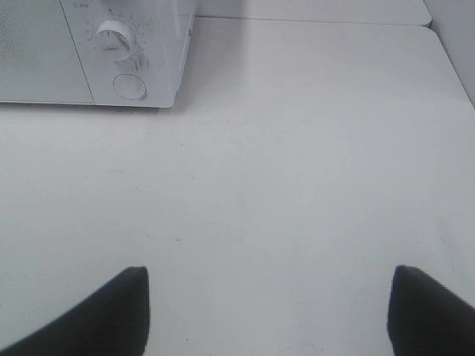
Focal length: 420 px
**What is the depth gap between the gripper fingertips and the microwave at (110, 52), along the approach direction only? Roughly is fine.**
36 centimetres

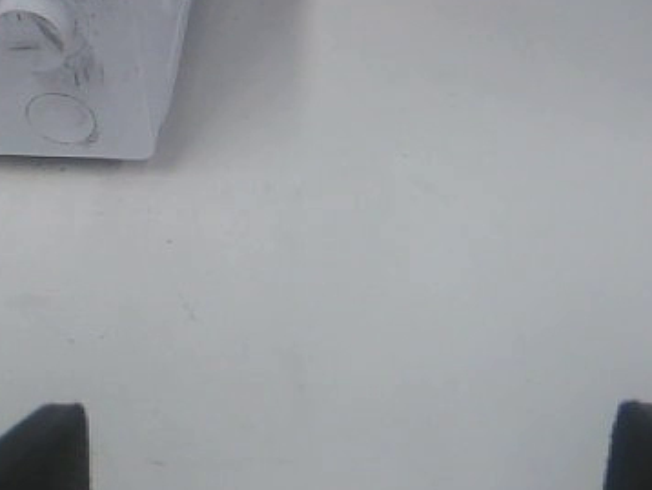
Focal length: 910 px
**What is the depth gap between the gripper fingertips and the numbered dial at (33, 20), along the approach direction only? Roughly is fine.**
34 centimetres

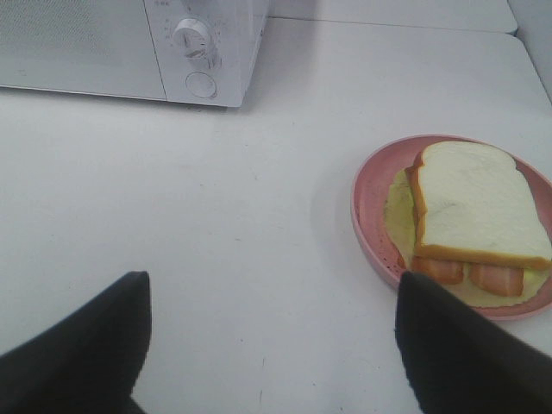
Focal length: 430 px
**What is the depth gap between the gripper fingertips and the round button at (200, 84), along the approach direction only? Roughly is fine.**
41 centimetres

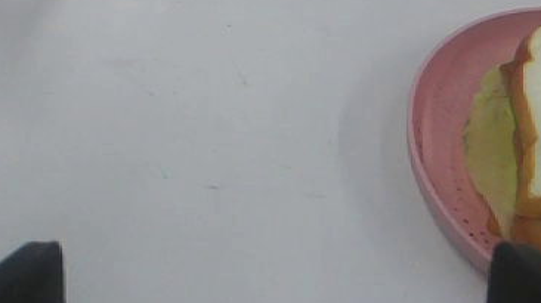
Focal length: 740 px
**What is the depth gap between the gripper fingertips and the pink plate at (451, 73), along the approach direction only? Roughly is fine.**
33 centimetres

